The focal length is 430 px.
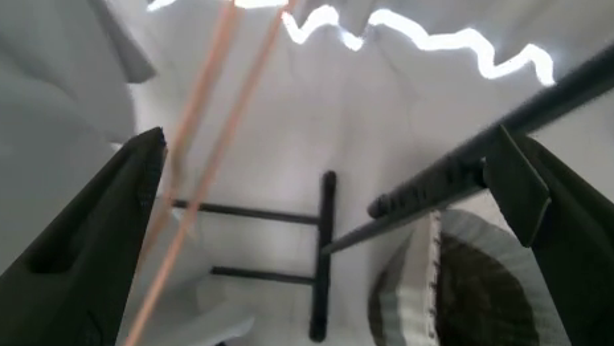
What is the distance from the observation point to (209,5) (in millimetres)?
1182

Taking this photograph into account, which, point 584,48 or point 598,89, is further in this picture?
point 584,48

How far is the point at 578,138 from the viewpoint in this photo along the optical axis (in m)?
1.263

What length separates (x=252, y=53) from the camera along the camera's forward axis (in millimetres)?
1171

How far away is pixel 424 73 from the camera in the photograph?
123.1 centimetres

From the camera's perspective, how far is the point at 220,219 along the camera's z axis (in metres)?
1.052

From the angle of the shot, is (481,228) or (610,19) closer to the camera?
(481,228)

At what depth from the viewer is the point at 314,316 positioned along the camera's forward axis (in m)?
1.009

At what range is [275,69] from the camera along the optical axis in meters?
1.168

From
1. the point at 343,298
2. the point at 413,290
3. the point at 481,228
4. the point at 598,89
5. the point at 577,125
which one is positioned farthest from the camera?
the point at 577,125

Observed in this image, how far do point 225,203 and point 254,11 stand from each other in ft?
1.834

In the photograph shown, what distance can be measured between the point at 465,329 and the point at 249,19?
98.4cm

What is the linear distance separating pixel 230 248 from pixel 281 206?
0.161 m

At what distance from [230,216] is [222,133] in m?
0.222

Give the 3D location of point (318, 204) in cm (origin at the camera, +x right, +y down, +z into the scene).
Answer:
(3.0, 7.9, 109.4)

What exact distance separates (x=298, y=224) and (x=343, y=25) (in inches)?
23.27

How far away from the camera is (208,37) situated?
1163 millimetres

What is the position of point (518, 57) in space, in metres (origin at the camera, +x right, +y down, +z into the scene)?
(0.636, -0.347, 1.268)

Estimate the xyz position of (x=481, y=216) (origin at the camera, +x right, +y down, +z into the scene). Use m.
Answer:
(0.330, 0.082, 0.814)

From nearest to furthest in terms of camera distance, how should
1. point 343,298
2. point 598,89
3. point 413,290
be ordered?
point 598,89, point 413,290, point 343,298

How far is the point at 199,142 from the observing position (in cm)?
109.7

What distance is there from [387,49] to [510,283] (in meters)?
0.696
